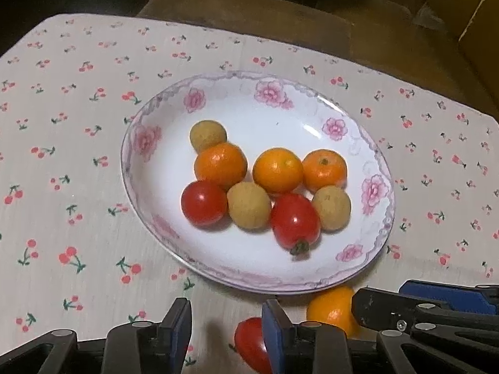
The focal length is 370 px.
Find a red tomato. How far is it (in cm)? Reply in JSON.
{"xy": [204, 200], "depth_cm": 21.5}
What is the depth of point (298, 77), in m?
0.34
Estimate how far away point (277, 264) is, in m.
0.22
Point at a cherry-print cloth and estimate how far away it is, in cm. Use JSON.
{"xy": [9, 234], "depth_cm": 21.3}
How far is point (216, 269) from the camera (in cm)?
19.5
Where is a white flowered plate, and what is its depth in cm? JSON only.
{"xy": [264, 112], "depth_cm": 29.1}
